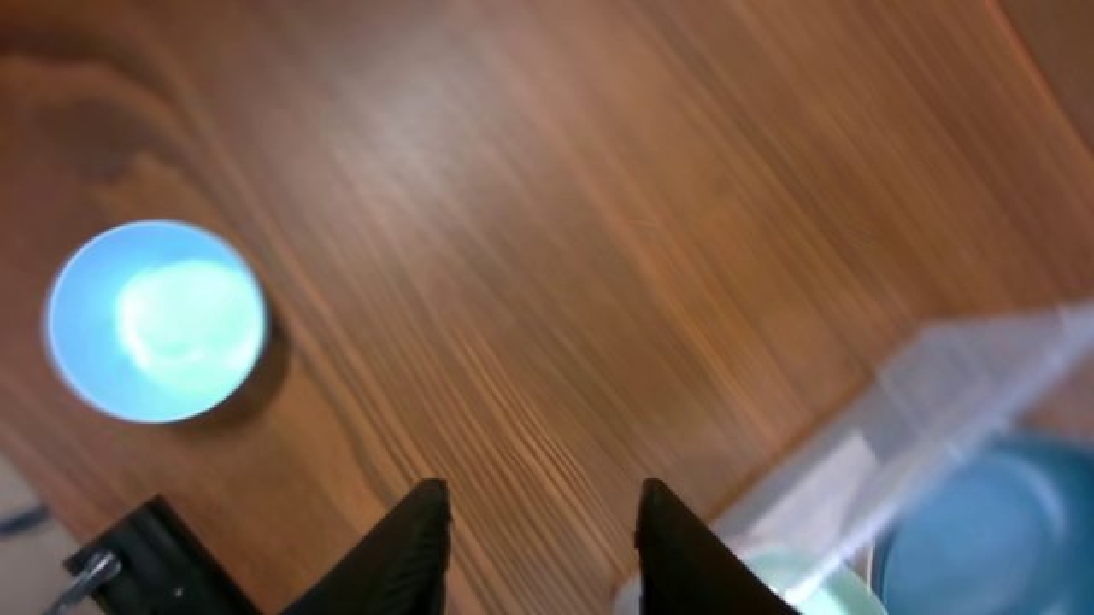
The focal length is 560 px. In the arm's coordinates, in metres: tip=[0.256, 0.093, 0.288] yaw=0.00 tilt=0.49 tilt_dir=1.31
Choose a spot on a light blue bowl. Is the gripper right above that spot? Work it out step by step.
Light blue bowl: pixel (154, 304)
Spot straight below the gripper: (489, 364)
Gap right in the picture ≈ -0.222 m
Gap up in the picture ≈ 0.040 m
Picture right, in the arm's axes = (cos(yaw), sin(yaw)) = (cos(0.00), sin(0.00)) = (1.000, 0.000)
Picture up, in the arm's axes = (-sin(yaw), cos(yaw)) = (0.000, 1.000)
Move = gap right · picture right + gap up · picture up = -0.222 · (1.000, 0.000) + 0.040 · (0.000, 1.000) = (-0.222, 0.040) m
Target = tip + move = (0.256, 0.093) + (-0.222, 0.040) = (0.034, 0.133) m
Distance to move = √((-0.222)² + 0.040²) = 0.226 m
Lined up (within 0.02 m)? 0.226 ≥ 0.02, so no
